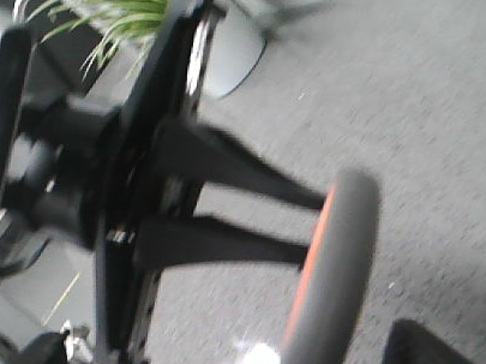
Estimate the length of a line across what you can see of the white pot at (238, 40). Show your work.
True size ≈ 14.6 cm
Edges: (222, 96), (246, 15)
Apparent size = √((246 − 222)² + (96 − 15)²) = 84 px
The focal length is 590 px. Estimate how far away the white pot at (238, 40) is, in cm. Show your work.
Distance from the camera = focal length × true size ÷ apparent size = 590 × 14.6 ÷ 84 = 102.5 cm
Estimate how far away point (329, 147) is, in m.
0.71
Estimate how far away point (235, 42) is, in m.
1.01
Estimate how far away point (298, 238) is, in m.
0.65
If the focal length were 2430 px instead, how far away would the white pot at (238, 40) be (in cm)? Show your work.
Distance from the camera = focal length × true size ÷ apparent size = 2430 × 14.6 ÷ 84 = 422.4 cm
